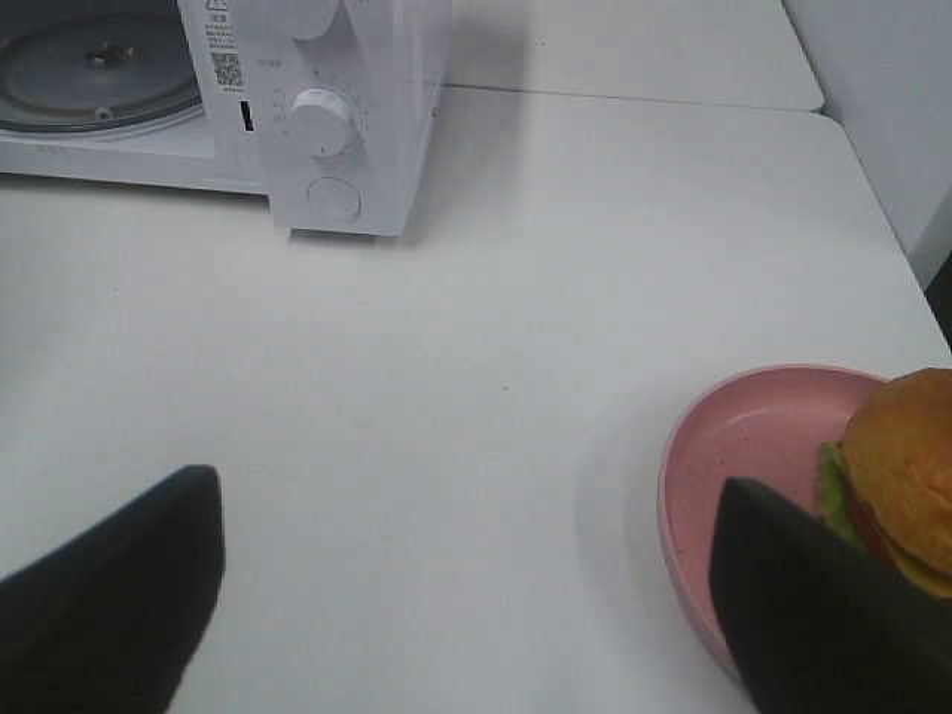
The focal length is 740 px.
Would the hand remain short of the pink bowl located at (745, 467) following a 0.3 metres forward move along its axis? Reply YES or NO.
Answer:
NO
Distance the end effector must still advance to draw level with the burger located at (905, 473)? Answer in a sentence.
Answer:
Moving straight along its axis, the tool tip reaches the level of the burger located at (905, 473) after 0.161 metres.
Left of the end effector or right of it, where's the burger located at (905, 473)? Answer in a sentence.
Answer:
From the hand's current position, the burger located at (905, 473) is to the right.
